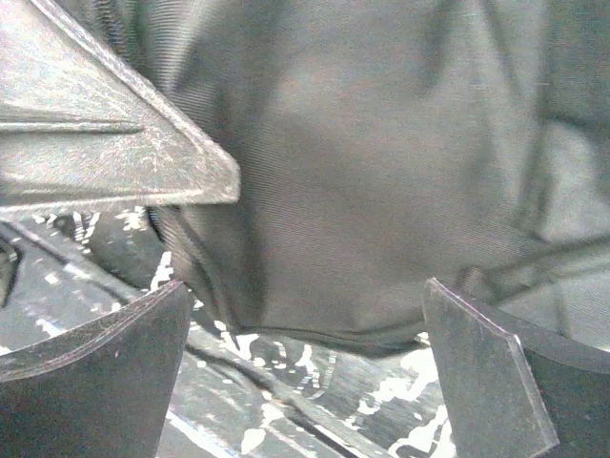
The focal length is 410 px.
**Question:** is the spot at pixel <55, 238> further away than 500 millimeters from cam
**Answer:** no

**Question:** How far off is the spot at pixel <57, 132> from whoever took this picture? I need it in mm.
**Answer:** 119 millimeters

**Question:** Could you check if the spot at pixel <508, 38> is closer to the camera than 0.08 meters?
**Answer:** no

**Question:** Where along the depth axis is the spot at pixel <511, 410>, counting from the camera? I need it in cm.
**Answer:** 8.3 centimeters

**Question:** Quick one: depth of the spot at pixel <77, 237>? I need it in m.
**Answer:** 0.375 meters

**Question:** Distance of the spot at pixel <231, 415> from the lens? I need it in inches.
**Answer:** 14.0 inches

